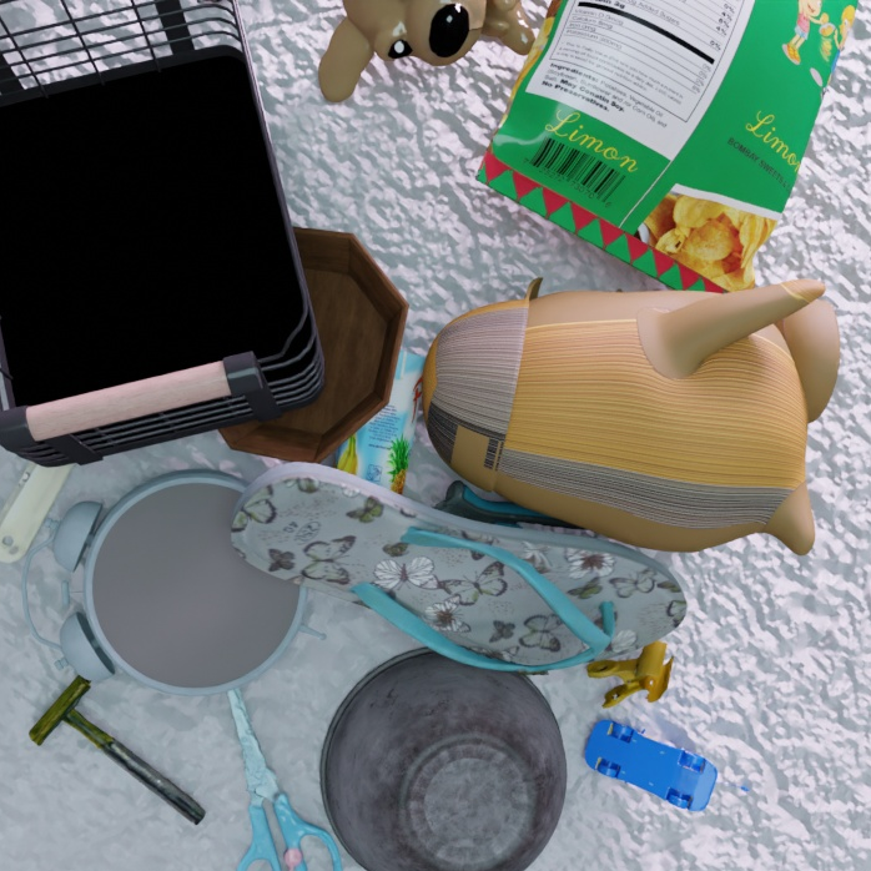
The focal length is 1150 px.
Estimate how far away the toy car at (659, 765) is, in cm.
68.4
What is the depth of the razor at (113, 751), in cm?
63.3
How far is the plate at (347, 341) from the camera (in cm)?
61.7
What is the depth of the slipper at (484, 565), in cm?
60.7
